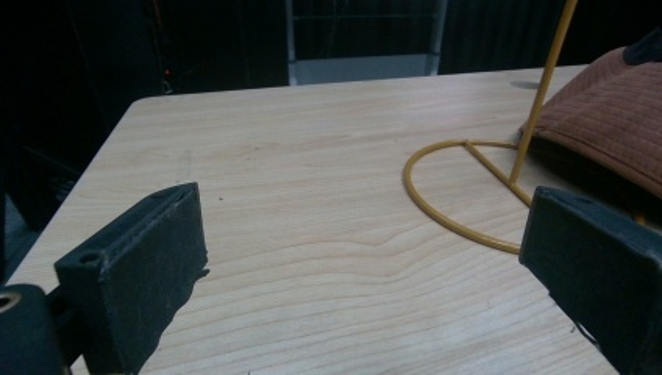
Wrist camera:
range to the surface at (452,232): 0.21 m
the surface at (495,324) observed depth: 0.16 m
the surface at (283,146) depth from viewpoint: 0.32 m
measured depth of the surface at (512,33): 2.30 m
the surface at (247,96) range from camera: 0.46 m
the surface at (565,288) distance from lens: 0.08 m
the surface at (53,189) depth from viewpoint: 1.08 m
